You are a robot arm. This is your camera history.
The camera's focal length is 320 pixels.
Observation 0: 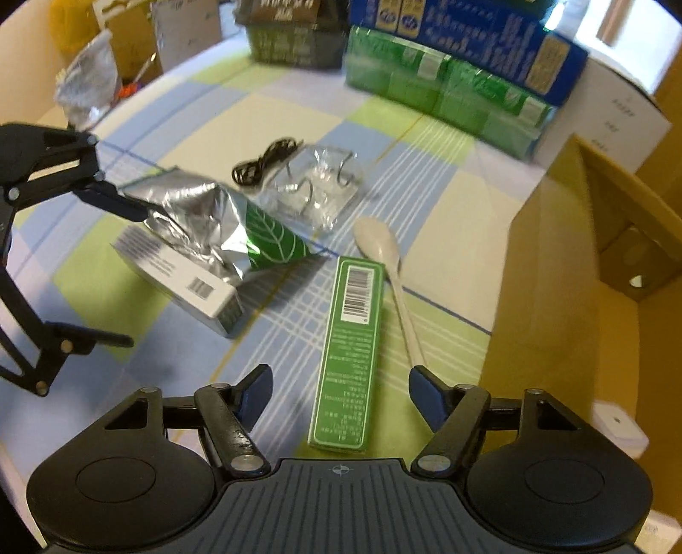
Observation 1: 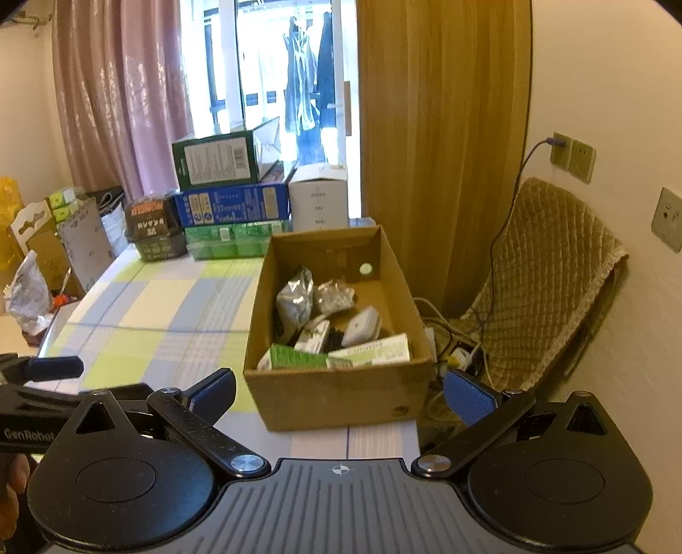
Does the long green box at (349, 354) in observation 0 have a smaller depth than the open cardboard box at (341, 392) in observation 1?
Yep
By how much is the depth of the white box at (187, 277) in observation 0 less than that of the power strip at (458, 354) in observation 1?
62.5 cm
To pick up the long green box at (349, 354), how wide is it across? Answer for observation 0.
Approx. 2.9 cm
